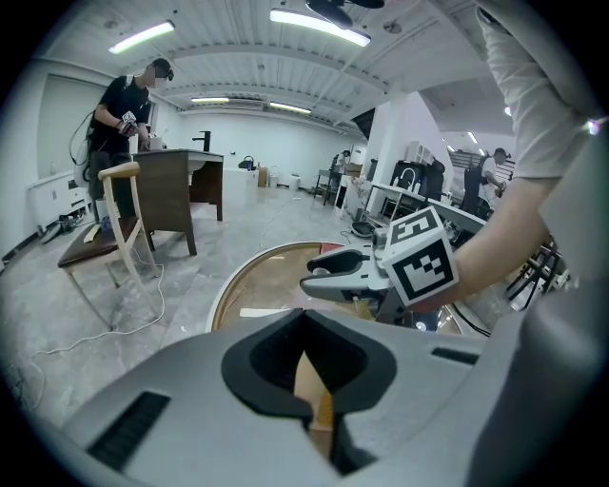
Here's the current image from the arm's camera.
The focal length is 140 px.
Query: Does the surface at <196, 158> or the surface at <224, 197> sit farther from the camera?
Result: the surface at <224, 197>
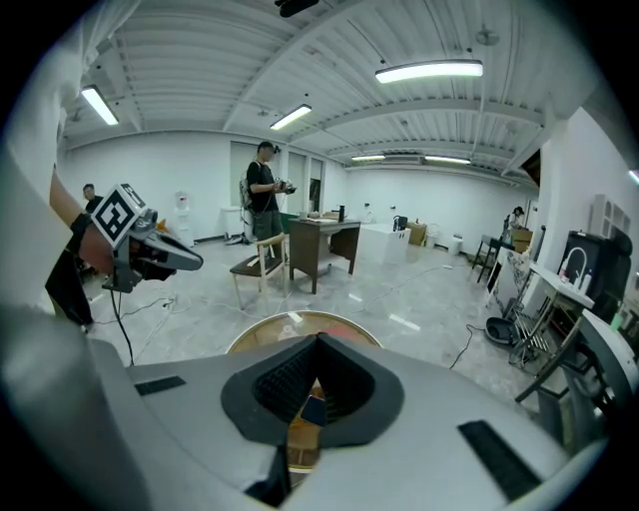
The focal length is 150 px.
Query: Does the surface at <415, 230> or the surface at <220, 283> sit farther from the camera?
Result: the surface at <415, 230>
